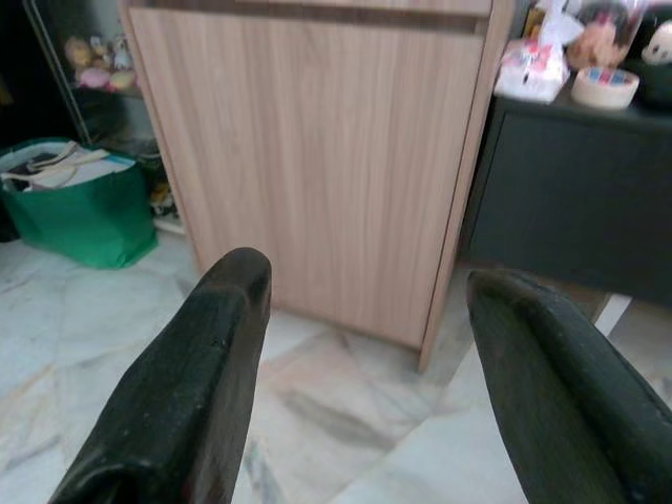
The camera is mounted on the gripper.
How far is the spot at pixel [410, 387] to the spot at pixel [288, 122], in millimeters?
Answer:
607
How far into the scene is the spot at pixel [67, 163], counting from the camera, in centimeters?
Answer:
117.7
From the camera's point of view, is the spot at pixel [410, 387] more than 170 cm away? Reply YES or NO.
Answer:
NO
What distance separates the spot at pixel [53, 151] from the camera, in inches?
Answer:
49.1
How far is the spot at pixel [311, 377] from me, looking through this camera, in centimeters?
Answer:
94.4
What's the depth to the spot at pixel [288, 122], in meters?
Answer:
0.683
